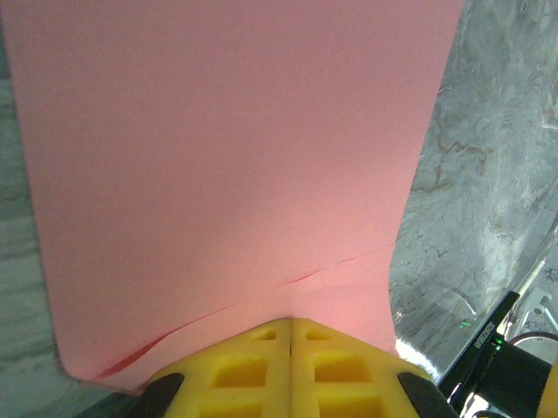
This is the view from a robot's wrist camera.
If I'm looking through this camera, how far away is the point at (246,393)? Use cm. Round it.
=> 6 centimeters
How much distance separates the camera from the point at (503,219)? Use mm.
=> 239 millimeters
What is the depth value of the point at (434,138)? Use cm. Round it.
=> 12 centimeters
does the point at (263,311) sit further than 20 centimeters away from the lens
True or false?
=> False
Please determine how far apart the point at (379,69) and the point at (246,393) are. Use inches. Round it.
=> 3 inches
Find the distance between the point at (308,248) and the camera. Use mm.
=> 89 millimeters
